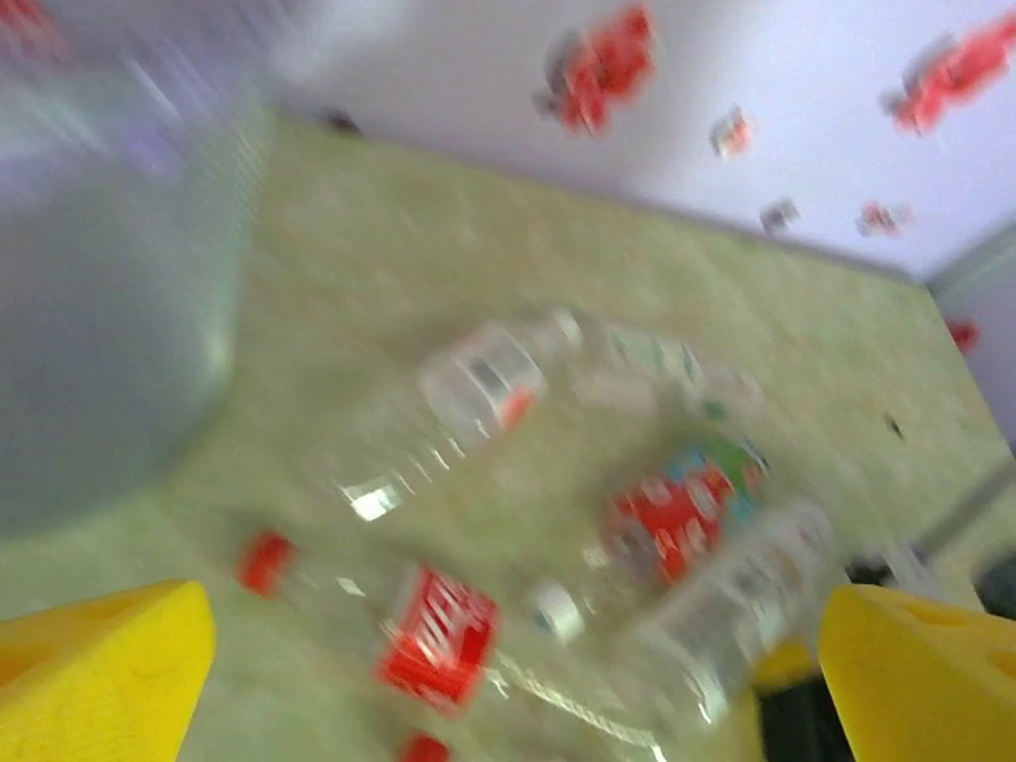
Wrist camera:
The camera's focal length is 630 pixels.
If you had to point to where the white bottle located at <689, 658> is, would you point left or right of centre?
right
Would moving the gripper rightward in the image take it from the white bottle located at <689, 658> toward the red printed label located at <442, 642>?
no
